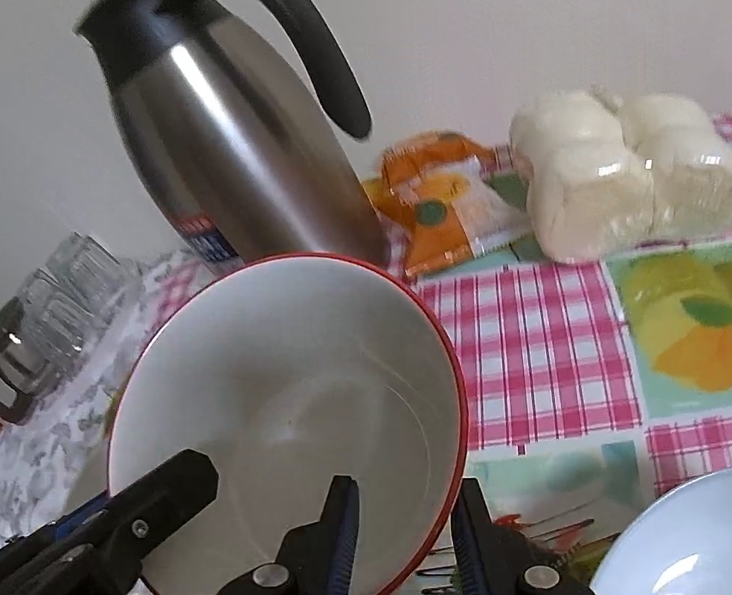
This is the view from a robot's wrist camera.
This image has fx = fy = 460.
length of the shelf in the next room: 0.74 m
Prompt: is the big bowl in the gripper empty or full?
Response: It looks empty.

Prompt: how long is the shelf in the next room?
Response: 0.74 m

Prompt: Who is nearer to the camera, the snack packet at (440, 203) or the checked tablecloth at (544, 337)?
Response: The checked tablecloth is nearer.

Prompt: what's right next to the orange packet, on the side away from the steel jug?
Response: The plastic-wrapped white buns are next to it.

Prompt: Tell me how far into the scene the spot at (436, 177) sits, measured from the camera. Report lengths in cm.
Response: It's 31.9 centimeters away.

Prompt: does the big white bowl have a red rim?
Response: Yes, its rim is red.

